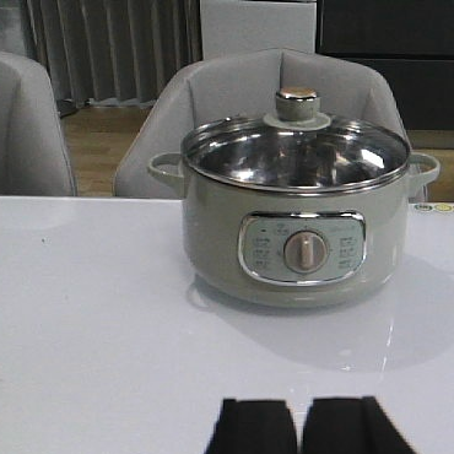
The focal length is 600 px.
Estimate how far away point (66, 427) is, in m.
0.474
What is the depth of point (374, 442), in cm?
10.2
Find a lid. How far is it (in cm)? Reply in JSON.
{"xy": [298, 150], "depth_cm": 59.7}
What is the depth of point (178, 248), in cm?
73.1
